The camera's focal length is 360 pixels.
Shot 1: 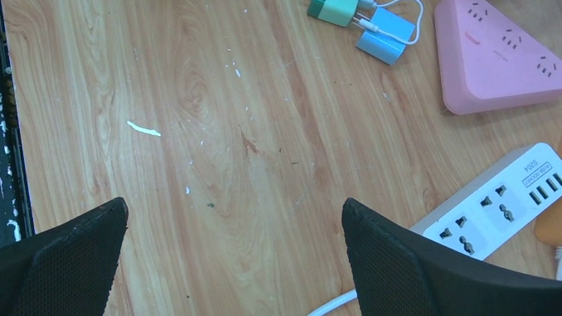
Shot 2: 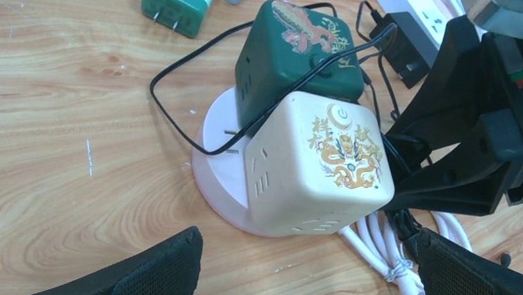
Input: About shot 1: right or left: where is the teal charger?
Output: right
